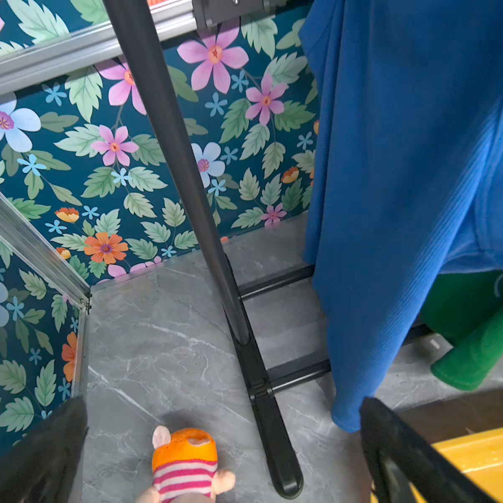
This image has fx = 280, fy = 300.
Operator: What lateral offset do the fingertips have to make up to be aligned with the plush doll, in inches? Return JSON. Positive means right.
Robot: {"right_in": -1.8}
Operator: For alignment with the plush doll, how much vertical motion in the tool frame does the gripper need, in inches? Return JSON. Positive means up.
Robot: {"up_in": -11.3}
